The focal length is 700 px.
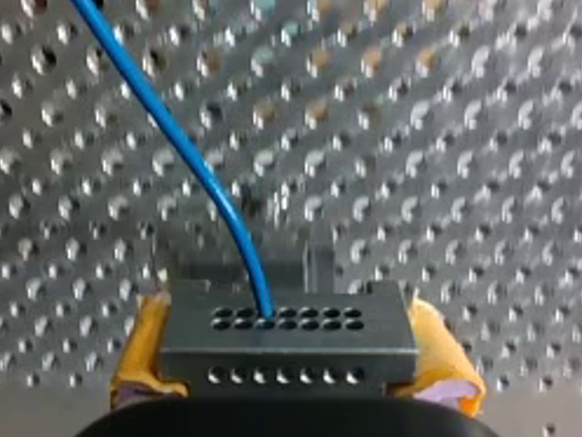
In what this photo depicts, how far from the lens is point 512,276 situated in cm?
30.8

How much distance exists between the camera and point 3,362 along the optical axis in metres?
0.331

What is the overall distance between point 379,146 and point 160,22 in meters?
0.095

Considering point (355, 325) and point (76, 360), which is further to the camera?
point (76, 360)

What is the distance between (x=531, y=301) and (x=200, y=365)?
0.238 meters

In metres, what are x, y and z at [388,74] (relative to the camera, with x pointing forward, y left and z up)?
(0.263, -0.036, 0.054)

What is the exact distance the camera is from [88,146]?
0.277 m

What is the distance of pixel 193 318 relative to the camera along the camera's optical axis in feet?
0.386

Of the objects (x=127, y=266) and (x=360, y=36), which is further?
(x=127, y=266)

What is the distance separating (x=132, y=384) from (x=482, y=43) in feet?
0.644

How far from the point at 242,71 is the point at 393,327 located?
168mm

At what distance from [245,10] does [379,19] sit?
0.048m

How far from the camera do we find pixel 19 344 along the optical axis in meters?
0.325

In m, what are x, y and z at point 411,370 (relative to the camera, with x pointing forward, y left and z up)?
(0.111, -0.019, -0.024)

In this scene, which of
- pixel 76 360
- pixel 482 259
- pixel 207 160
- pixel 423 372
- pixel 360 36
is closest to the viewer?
pixel 423 372

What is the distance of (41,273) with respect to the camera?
0.306 meters

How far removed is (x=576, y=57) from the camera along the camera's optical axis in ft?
0.858

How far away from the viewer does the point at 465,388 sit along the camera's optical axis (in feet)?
0.373

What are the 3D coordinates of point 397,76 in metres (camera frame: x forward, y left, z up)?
(0.264, -0.040, 0.053)

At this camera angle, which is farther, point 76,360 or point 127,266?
point 76,360

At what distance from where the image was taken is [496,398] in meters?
0.342

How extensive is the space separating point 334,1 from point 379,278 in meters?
0.121

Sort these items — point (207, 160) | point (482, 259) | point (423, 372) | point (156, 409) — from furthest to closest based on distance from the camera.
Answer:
point (482, 259) → point (207, 160) → point (423, 372) → point (156, 409)
